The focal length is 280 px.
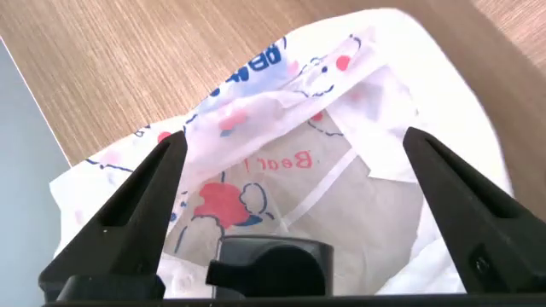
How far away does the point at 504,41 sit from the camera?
0.284m

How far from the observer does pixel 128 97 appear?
9.67 inches

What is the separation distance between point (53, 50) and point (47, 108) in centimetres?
5.9

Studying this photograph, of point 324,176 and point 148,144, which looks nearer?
point 148,144

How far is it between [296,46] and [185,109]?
11.0cm

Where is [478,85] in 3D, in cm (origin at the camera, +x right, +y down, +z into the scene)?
(22.9, -7.5, 30.2)

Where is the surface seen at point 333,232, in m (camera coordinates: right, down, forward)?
(0.049, 0.063, 0.220)

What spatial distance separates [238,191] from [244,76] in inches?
3.62

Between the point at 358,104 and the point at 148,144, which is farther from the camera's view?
the point at 358,104

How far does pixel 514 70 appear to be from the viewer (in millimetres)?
290

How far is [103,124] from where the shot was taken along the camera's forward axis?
236mm

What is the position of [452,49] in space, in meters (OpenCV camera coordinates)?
(0.209, -0.120, 0.314)

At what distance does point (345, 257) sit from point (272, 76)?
0.153m

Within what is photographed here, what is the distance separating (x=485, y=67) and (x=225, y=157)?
30.6cm

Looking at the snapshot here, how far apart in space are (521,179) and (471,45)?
15.5cm

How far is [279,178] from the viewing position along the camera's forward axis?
0.235 meters

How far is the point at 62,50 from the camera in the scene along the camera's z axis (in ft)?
0.829

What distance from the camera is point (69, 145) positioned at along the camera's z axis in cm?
22.7

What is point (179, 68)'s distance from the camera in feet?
0.854

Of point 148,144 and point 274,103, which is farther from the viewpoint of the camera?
point 274,103

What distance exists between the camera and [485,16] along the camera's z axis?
0.288m
